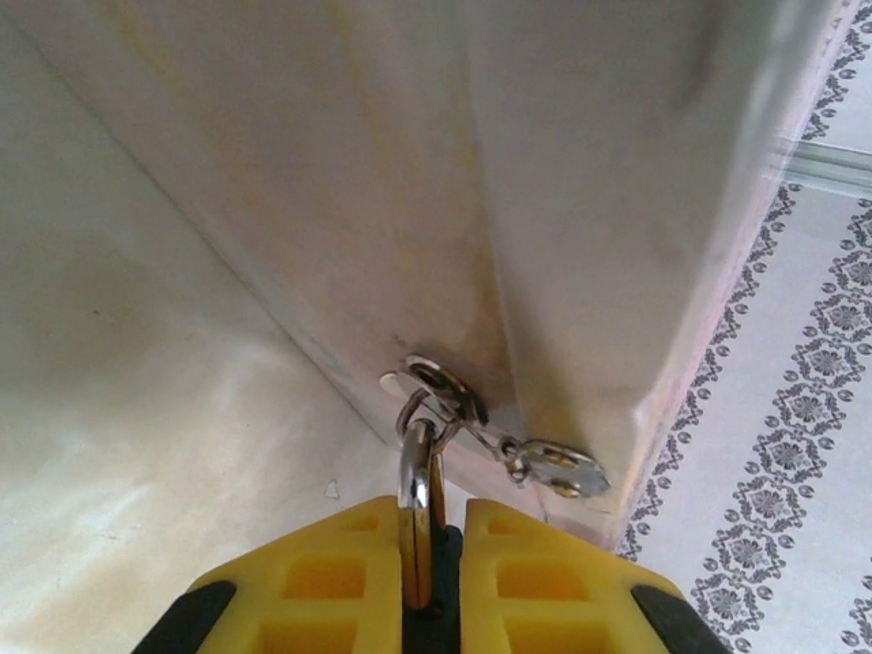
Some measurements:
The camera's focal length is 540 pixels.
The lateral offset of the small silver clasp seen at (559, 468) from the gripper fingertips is 20 mm to the right.
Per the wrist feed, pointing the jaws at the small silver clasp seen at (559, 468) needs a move up.
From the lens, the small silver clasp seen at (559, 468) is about 84 mm away.
